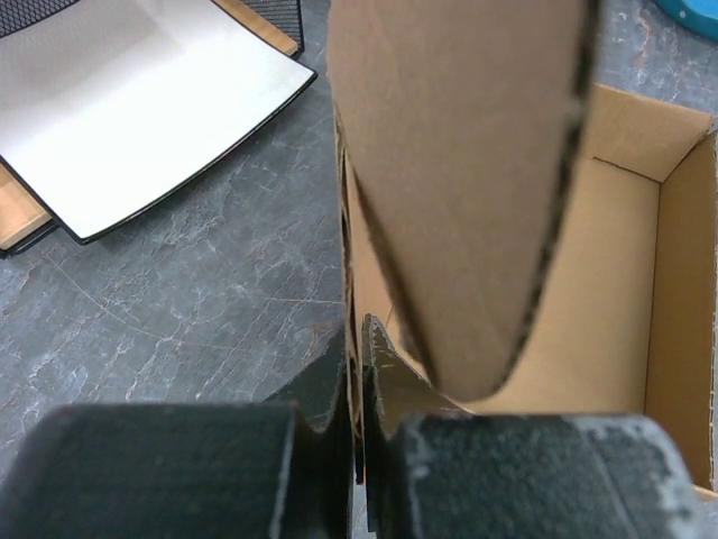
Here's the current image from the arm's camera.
- How far does the camera sit from the spot at x=511, y=405? Reply in plain English.
- 28.9 cm.
- What's the z-distance of the spot at x=607, y=322 from the camera? Reply in plain English.
- Roughly 31.5 cm.
- For this image, determine the depth of the spot at x=273, y=494. Reply in plain English.
- I'd estimate 3.3 cm.
- Find out if the spot at x=119, y=200 is farther than 60 cm from the camera
- no
